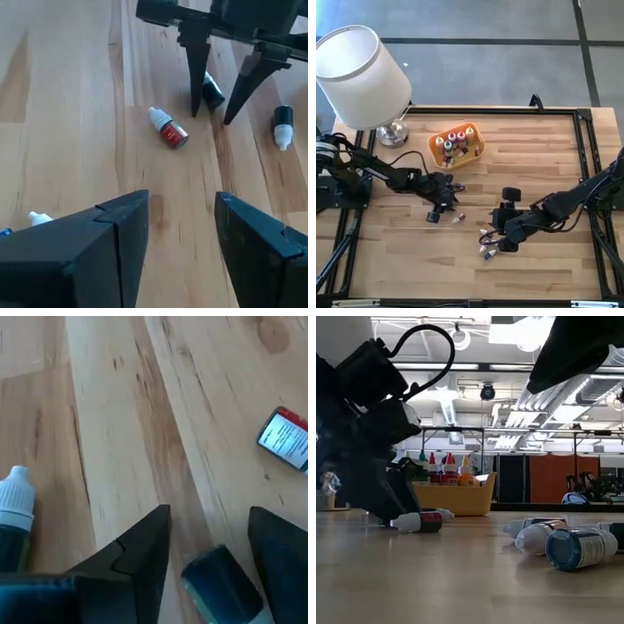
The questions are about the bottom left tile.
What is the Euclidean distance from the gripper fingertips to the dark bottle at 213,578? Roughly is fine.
0.03 m
